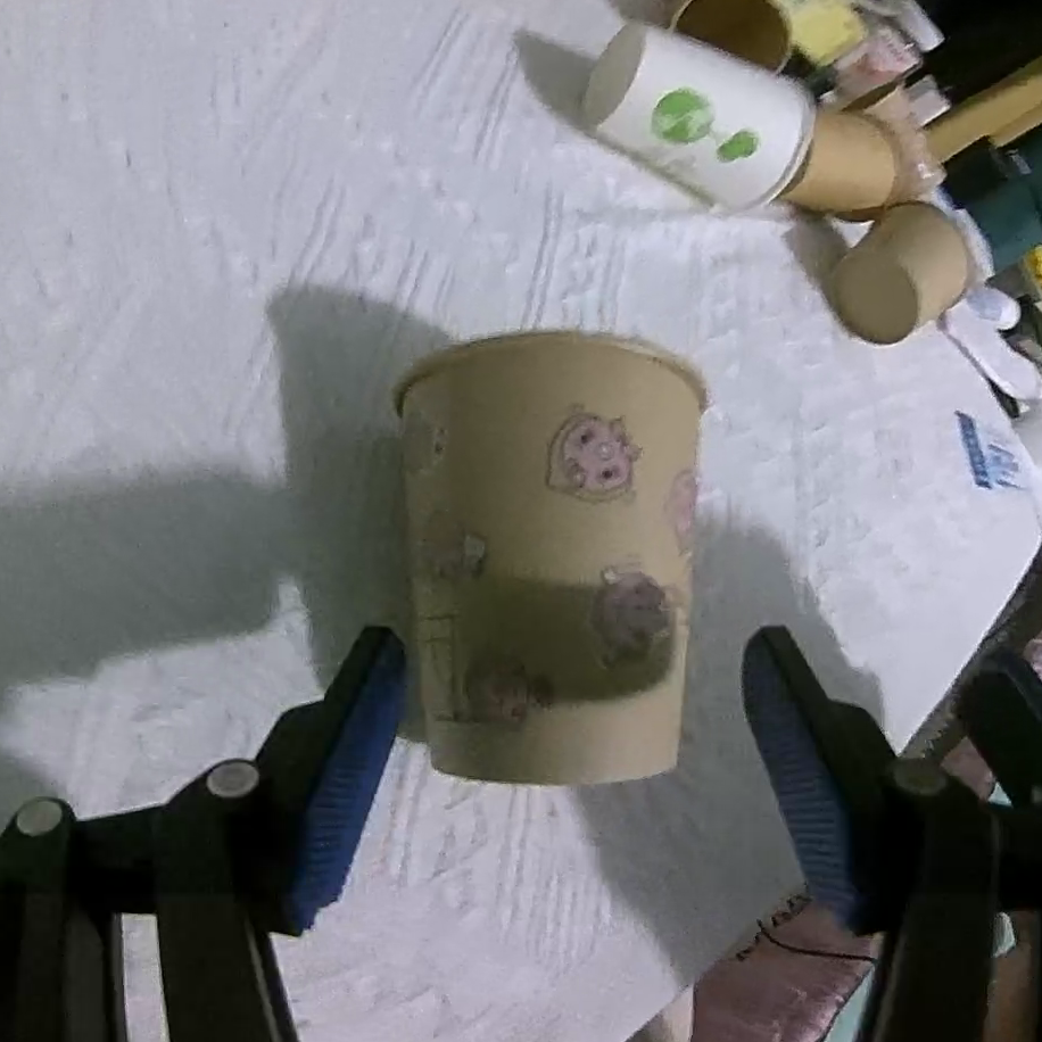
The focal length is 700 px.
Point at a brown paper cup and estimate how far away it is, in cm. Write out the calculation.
Pixel: (550, 548)
Edges: (551, 331), (551, 785)
Span in pixels = 785 - 331 = 454 px
Actual span ~ 8.3 cm
Depth = focal length * actual span / span in pixels = 700 * 8.3 / 454 = 12.8 cm
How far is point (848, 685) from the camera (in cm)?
25.4
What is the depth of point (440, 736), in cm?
12.6
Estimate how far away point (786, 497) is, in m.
0.269
